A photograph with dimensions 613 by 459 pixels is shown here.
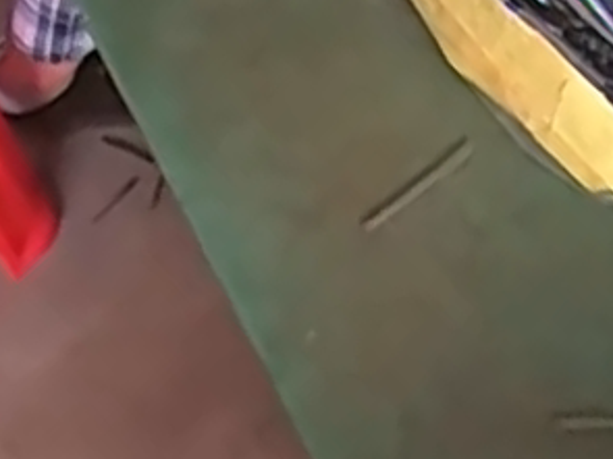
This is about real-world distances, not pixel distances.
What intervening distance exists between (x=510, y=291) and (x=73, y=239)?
74.8cm

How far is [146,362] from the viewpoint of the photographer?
1.140 m

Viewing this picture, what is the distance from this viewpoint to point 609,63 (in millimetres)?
540

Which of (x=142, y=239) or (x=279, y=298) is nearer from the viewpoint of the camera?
(x=279, y=298)

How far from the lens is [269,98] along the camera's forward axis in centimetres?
57.8

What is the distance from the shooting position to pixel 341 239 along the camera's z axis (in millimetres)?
540

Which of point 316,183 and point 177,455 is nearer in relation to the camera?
point 316,183

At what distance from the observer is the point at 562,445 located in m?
0.497

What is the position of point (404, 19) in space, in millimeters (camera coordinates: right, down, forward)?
(48, -103, 604)

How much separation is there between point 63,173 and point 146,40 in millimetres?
676

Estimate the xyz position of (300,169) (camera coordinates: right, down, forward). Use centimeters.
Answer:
(-0.3, -2.7, 55.9)

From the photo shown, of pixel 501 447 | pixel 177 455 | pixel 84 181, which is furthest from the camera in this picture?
pixel 84 181

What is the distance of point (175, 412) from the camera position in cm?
111.9

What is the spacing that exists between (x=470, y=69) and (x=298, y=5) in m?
0.098

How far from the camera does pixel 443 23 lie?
1.884ft

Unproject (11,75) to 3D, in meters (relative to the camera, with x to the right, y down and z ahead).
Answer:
(-0.289, -0.151, 1.225)

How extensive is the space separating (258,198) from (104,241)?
679 mm

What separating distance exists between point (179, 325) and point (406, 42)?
60.4 centimetres

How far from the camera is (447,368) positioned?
0.513 m

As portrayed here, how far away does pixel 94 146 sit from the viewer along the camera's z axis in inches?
49.39

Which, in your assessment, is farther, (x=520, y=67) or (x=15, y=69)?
(x=15, y=69)

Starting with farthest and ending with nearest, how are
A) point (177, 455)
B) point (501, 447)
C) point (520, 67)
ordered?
point (177, 455), point (520, 67), point (501, 447)

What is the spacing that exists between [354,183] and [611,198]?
117 mm
